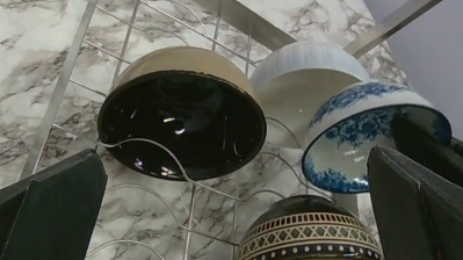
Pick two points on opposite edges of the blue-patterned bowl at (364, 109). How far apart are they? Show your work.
True size ~ 11.1 cm
Edges: (302, 172), (422, 99)
Apparent size = sqrt((422 - 302)**2 + (172 - 99)**2) = 140 px
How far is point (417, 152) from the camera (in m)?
0.371
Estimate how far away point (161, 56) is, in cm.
28.1
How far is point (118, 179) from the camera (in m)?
0.357
